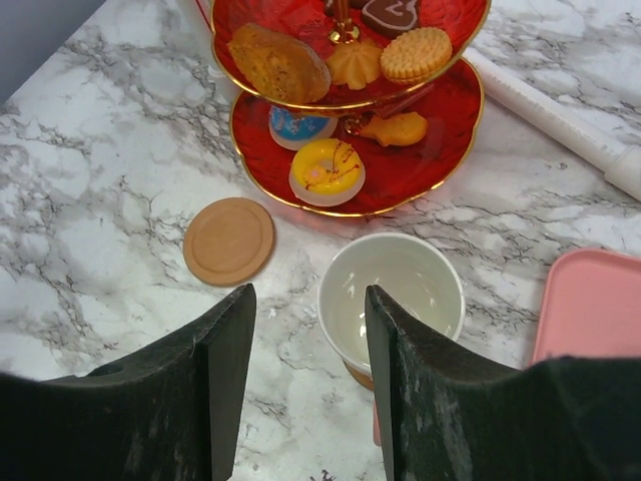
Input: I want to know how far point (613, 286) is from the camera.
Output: 301 millimeters
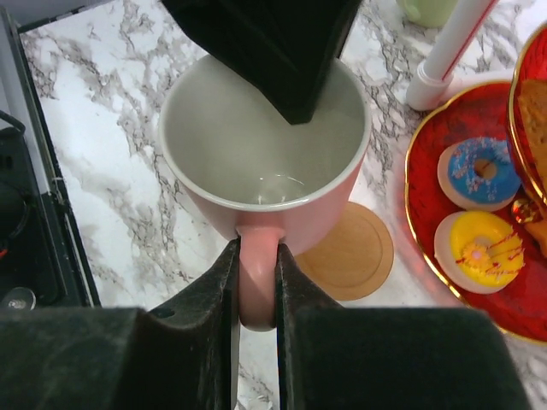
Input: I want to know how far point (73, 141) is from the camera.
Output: 351 millimeters
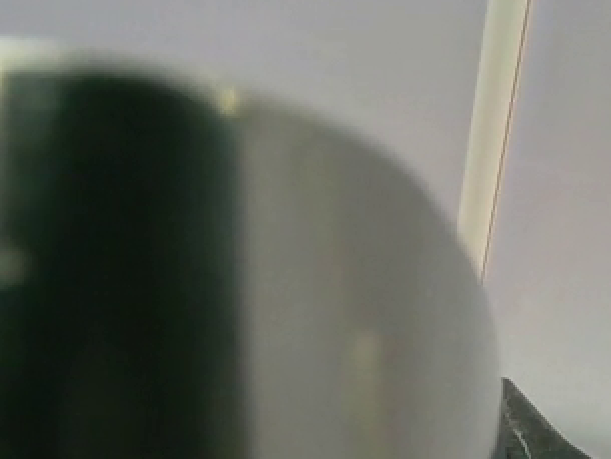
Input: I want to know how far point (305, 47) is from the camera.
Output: 567 millimeters
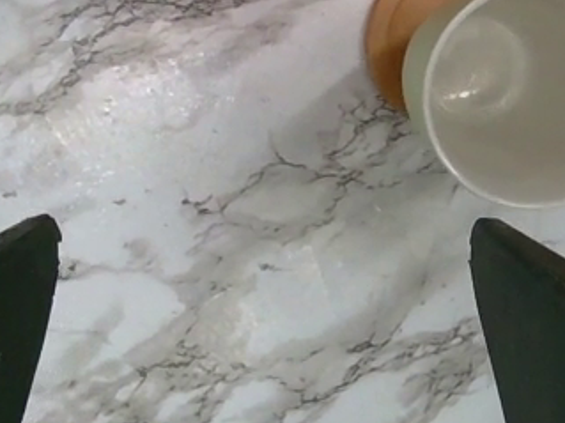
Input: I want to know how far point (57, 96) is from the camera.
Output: 344 millimeters
